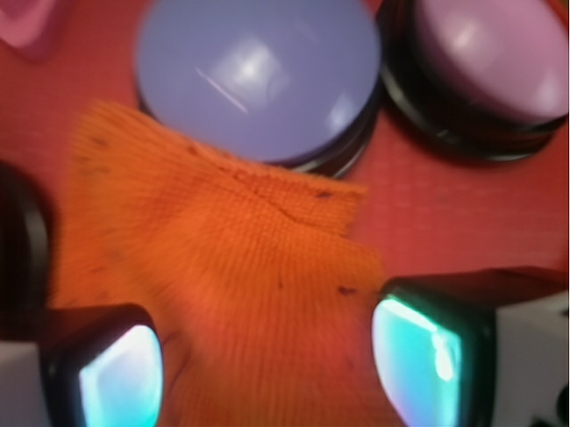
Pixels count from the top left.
Input: Is the lilac-blue button at pixel <259, 75> less than 120 millimetres away from where the picture was taken?
Output: yes
Input: Determine the distance from the pink button at pixel <494, 53> to the cloth at pixel <241, 294>. (in millimetres) Write numbers in words.
Output: one hundred three millimetres
Input: How far away does the cloth at pixel <241, 294> sit from the point where this was shot? (in millimetres) Write numbers in words.
Output: seventy-two millimetres
Input: How far off is the lilac-blue button at pixel <259, 75> from point <215, 385>? (in millimetres) Write numbers in words.
Output: eighty-five millimetres
